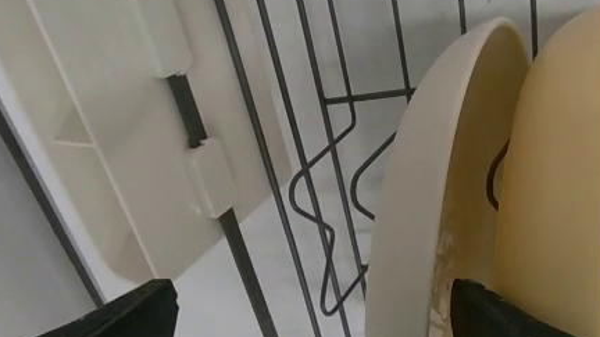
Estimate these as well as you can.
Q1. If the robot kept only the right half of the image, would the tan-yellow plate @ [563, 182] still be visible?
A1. yes

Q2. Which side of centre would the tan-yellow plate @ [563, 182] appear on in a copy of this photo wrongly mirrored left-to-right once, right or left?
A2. left

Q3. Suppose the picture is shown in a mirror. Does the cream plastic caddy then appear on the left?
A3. no

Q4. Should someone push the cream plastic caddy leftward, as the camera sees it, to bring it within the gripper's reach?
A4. no

